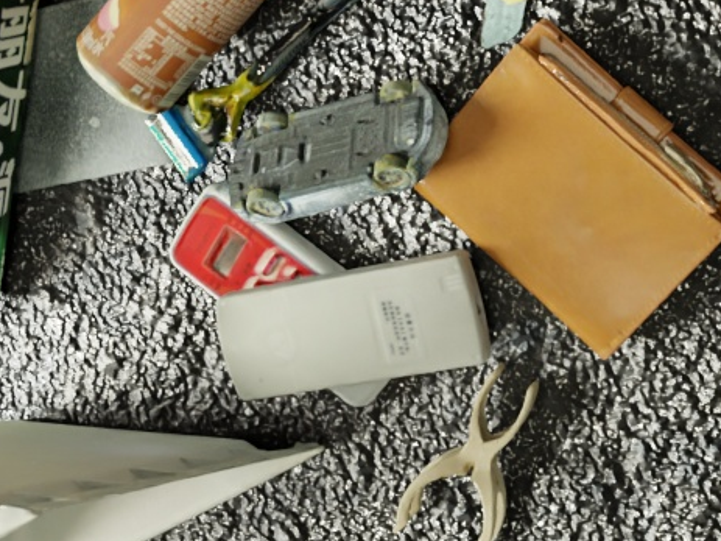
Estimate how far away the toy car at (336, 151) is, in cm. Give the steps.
Edge pixels: (225, 181), (448, 123)
True span ≈ 11.3 cm
Apparent span = sqrt((448 - 225)^2 + (181 - 123)^2) = 230 px
Focal length ≈ 1430 px
Distance from the camera = focal length * true span / apparent span = 1430 * 11.3 / 230 = 70.3 cm
